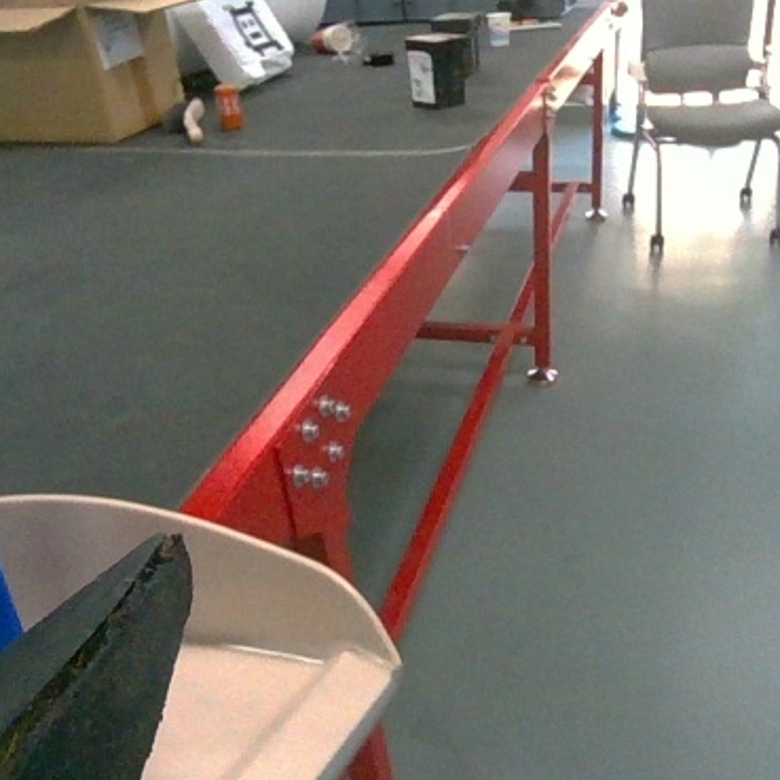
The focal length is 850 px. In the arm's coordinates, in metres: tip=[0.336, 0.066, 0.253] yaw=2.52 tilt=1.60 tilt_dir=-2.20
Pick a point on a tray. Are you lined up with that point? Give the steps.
Tray: pixel (275, 669)
Spot straight below the gripper: below the image
Gap right in the image ≈ -0.080 m
Gap up in the image ≈ 0.114 m
Image right, in the arm's axes = (cos(yaw), sin(yaw)) = (cos(2.52), sin(2.52)) = (-0.813, 0.582)
Image up, in the arm's axes = (-sin(yaw), cos(yaw)) = (-0.582, -0.813)
Move = gap right × image right + gap up × image up = -0.080 × (-0.813, 0.582) + 0.114 × (-0.582, -0.813) = (-0.001, -0.139) m
Goal = tip + move = (0.336, 0.066) + (-0.001, -0.139) = (0.335, -0.073) m
Distance to move = √((-0.001)² + (-0.139)²) = 0.139 m
Lined up (within 0.02 m)? 0.139 ≥ 0.02, so no
